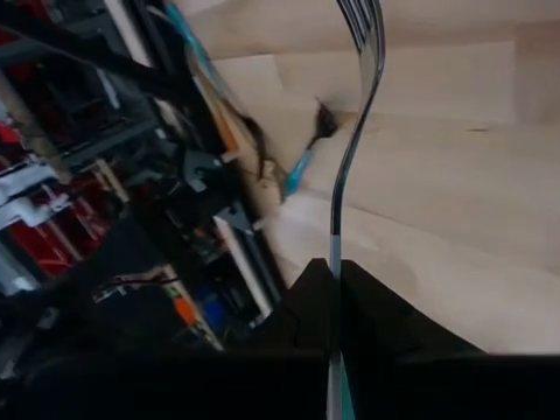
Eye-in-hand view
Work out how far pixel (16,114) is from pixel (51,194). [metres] 0.543 m
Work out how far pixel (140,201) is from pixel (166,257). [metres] 0.073 m
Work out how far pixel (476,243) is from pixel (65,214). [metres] 3.198 m
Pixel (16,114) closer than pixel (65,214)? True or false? true
